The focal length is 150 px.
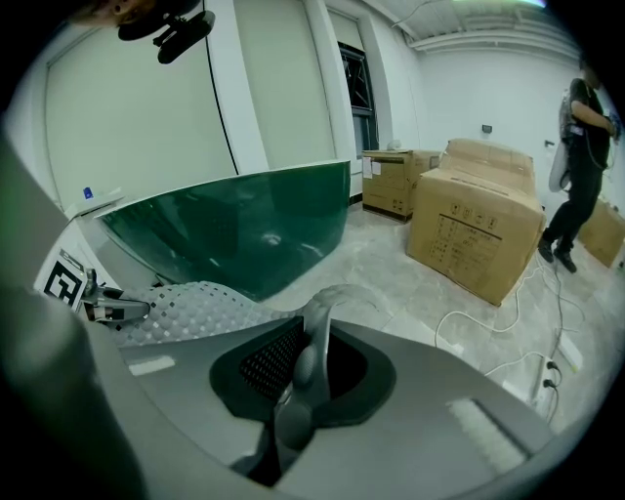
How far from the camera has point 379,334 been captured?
8.1 centimetres

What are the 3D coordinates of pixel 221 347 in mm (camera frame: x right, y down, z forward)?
(-47, 51, 60)

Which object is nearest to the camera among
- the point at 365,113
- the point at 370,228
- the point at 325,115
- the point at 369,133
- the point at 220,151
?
the point at 370,228

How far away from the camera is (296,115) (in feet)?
3.26

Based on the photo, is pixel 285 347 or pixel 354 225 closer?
pixel 285 347

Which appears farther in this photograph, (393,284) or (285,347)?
(393,284)

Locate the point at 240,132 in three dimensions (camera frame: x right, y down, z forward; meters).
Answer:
(-0.475, -0.756, 0.773)

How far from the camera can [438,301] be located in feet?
1.24

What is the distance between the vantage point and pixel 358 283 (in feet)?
1.64

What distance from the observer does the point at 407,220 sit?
77.8 cm

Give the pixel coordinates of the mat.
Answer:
[210, 307]

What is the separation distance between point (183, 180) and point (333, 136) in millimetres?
1308

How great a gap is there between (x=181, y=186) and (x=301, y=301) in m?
1.16

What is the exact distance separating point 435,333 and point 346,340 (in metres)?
0.44

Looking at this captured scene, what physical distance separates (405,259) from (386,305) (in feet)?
0.78

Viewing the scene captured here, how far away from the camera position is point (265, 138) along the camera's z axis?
968 millimetres

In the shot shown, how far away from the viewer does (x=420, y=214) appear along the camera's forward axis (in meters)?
0.46

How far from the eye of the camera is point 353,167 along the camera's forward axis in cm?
127.2
